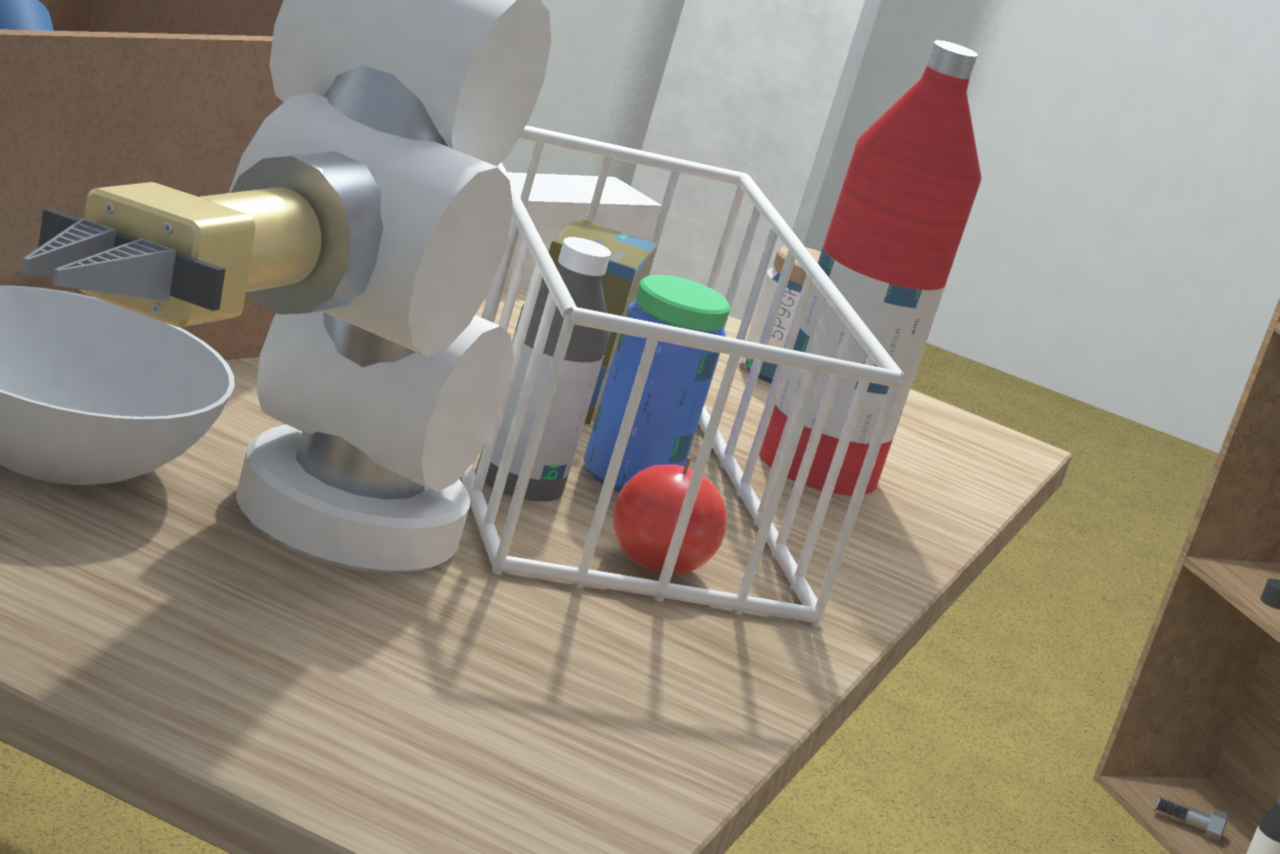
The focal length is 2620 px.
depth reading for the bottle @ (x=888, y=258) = 1.75 m
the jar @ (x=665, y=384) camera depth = 1.67 m
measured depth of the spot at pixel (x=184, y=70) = 1.58 m
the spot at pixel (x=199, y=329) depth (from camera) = 1.69 m
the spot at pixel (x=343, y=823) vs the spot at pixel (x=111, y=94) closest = the spot at pixel (x=343, y=823)
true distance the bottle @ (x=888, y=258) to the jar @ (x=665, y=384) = 0.19 m
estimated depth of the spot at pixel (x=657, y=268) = 3.41 m
